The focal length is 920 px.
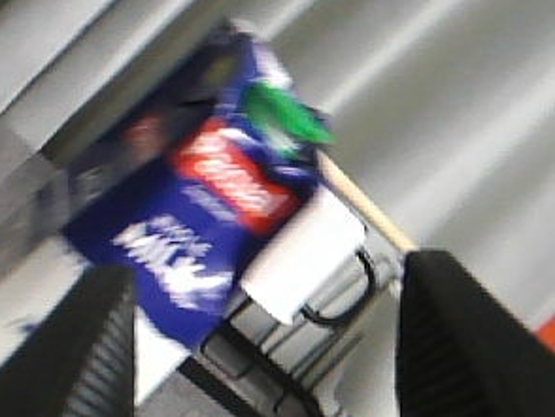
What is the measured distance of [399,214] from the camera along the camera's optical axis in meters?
0.84

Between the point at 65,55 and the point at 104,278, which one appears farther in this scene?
the point at 65,55

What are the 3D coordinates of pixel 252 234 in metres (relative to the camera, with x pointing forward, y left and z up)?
(0.334, 0.009, -0.009)

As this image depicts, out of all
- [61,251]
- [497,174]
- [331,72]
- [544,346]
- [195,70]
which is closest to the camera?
[544,346]

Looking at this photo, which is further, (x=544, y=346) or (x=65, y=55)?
(x=65, y=55)

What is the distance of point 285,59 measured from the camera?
32.45 inches

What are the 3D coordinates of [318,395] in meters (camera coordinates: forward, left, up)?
(0.798, -0.034, -0.154)

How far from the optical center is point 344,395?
71.3 centimetres

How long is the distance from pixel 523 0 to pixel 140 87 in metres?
0.37

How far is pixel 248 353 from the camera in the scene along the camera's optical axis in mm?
767

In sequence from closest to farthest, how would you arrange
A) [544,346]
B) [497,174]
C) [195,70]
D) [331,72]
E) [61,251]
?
[544,346], [61,251], [195,70], [331,72], [497,174]

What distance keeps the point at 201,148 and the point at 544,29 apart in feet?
2.03

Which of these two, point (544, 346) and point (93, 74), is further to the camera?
point (93, 74)

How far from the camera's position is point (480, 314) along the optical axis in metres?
0.10

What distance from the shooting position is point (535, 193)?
34.50 inches

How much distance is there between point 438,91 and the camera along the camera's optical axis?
85.2 centimetres

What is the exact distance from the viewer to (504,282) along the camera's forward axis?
2.851 feet

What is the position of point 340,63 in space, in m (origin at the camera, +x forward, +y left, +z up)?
(0.821, -0.057, 0.130)

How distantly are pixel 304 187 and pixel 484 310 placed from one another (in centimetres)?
23.8

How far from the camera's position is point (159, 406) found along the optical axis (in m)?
0.62

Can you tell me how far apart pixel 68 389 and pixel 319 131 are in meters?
0.26

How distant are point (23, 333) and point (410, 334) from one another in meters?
0.23

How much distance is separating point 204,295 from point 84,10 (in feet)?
1.56
